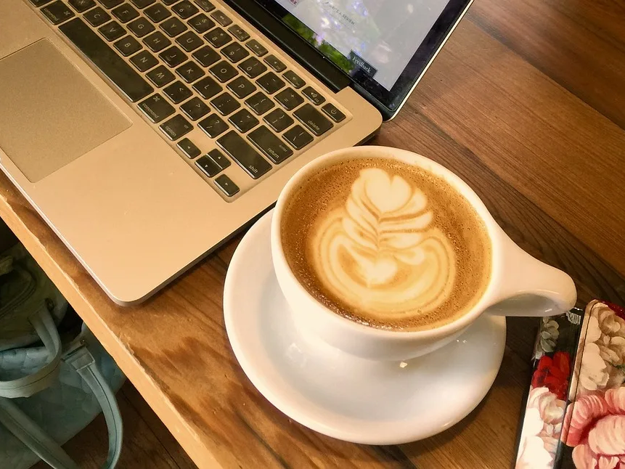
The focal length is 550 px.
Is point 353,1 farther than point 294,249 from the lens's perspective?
Yes

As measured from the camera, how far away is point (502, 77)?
1.93 ft

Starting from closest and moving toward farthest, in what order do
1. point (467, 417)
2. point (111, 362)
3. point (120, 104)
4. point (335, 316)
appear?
1. point (335, 316)
2. point (467, 417)
3. point (120, 104)
4. point (111, 362)

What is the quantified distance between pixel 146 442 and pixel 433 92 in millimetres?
730

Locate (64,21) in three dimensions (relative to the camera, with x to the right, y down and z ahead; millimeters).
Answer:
(-235, -202, 513)

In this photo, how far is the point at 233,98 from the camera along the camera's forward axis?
1.58ft

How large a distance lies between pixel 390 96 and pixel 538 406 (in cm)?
28

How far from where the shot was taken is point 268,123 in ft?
1.54

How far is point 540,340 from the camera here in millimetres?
389

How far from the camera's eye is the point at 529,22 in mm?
648

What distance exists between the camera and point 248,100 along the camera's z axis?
1.58 ft

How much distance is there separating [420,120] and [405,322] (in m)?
0.27

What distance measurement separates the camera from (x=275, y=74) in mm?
506

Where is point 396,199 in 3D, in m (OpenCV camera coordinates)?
(0.06, -0.02, 0.38)

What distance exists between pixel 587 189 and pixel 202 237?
36cm

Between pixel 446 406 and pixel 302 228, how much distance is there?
0.48 feet

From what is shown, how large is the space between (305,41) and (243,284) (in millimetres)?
269

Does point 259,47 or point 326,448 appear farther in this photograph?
point 259,47

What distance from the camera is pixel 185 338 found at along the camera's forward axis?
374 millimetres

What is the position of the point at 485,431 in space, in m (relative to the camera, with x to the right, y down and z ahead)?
(0.12, 0.13, 0.37)

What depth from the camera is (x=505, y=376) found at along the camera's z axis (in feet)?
1.28

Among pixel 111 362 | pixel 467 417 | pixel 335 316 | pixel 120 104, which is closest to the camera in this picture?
pixel 335 316

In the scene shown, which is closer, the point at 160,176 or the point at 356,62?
the point at 160,176
